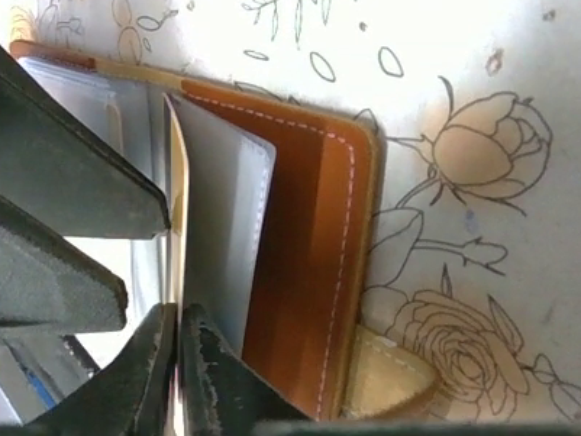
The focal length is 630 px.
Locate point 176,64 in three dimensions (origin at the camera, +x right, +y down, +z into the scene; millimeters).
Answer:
(-29, -39, 156)

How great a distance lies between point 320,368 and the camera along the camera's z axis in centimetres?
14.1

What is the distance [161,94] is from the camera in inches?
6.21

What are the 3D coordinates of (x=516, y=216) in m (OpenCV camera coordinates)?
(0.034, 0.000, 0.102)

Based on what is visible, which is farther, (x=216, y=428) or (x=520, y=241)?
(x=520, y=241)

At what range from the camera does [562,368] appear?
10.3 cm

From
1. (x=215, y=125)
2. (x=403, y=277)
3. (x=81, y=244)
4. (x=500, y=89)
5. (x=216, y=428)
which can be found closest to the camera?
(x=216, y=428)

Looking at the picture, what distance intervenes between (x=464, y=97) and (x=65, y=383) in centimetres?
25.4

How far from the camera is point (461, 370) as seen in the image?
11.7 cm

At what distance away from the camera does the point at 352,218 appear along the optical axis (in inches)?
4.85

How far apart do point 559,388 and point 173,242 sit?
0.300 feet

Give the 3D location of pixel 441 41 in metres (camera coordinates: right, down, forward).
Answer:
(0.023, -0.027, 0.103)

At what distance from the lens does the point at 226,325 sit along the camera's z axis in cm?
15.2

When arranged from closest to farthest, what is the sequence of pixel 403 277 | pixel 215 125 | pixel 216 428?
pixel 216 428 → pixel 403 277 → pixel 215 125

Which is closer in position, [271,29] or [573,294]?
[573,294]

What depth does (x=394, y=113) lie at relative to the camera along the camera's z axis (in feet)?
0.371

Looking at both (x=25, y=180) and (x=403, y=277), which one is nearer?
(x=403, y=277)

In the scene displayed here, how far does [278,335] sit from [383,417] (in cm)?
3.1

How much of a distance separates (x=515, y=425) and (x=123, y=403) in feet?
0.191

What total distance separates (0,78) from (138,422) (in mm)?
101

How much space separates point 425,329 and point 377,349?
1.4 centimetres

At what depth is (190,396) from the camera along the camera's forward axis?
0.290 feet

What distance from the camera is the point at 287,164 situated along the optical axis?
0.435ft
